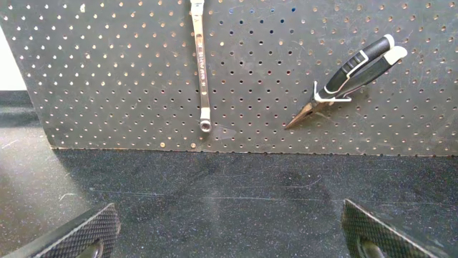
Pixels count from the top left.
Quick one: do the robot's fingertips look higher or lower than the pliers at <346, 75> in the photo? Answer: Lower.
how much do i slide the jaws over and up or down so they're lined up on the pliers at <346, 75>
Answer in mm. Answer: Right 132 mm and up 9 mm.
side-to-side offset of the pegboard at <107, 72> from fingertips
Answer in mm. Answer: Left 191 mm.
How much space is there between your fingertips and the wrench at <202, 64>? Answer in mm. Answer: ~258 mm.
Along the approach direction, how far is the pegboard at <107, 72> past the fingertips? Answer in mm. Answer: ~263 mm.
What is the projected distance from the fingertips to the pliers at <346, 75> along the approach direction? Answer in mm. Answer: ~212 mm.
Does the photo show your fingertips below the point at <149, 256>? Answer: No.
